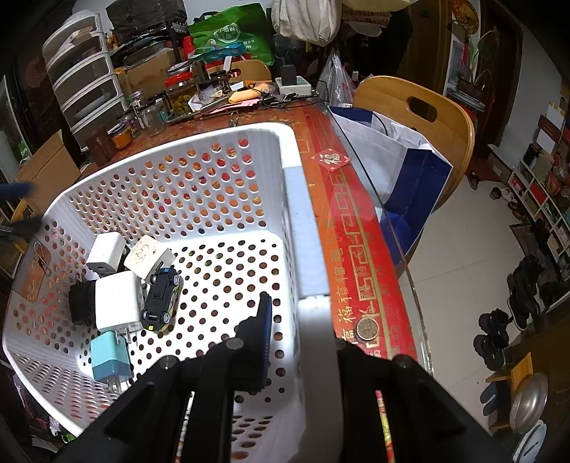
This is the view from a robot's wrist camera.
From where this photo was taken, how far away is the coin?
Estimated at 17.4 cm.
Locate the red table and estimate the distance from the camera (centimetres).
(342, 228), 24.5 cm
Distance of the spot at (328, 85) relative to the spot at (447, 371)?
Somewhere around 129.5 cm.
How far is the spot at (340, 281) from me, looking through this camera?
20.6 cm, roughly.
